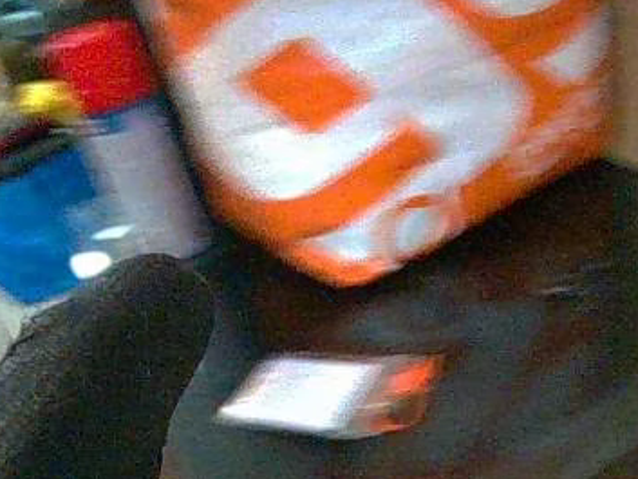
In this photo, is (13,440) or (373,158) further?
(373,158)

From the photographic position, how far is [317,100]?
44.3 centimetres

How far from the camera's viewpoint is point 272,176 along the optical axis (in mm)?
470

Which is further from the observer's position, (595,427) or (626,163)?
(626,163)

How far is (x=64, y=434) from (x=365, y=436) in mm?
343

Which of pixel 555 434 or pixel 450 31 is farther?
pixel 450 31

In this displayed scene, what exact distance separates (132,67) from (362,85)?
17.0cm

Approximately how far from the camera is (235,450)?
420 mm

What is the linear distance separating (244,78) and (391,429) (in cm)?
21.9

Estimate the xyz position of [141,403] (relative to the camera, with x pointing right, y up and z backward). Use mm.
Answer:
(-19, -18, -82)

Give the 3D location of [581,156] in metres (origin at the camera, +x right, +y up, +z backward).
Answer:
(0.195, 0.062, -0.536)

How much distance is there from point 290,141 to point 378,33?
8.4cm

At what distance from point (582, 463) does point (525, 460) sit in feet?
0.09

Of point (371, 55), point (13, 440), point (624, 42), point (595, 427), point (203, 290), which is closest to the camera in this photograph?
point (13, 440)

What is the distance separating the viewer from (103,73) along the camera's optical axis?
1.661 feet

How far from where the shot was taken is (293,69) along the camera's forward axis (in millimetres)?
435

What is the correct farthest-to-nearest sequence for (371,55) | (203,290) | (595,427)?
(371,55) > (595,427) > (203,290)

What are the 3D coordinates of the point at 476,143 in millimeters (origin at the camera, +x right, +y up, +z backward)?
(104, 63, -481)

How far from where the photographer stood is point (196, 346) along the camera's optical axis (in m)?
0.10

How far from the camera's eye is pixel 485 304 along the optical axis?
18.30 inches

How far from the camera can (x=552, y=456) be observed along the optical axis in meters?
0.36

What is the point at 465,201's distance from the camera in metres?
0.50

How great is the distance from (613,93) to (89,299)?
1.736 ft
